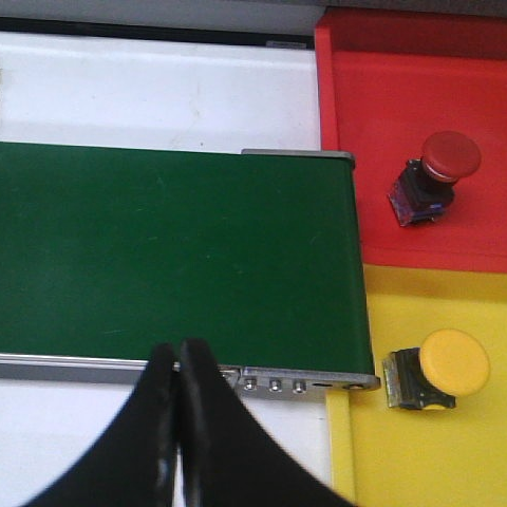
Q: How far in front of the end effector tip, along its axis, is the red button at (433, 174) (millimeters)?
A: 257 mm
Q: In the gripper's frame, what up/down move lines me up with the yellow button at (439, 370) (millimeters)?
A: 99 mm down
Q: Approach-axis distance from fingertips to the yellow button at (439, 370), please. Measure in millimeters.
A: 152 mm
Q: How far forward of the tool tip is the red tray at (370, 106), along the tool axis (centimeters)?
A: 38.8 cm
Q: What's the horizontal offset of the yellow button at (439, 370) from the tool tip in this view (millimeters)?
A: 142 mm to the right
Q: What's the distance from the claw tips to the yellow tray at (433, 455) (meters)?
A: 0.299 m
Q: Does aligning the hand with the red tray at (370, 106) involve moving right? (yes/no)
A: Yes
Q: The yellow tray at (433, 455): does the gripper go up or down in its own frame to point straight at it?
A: Down
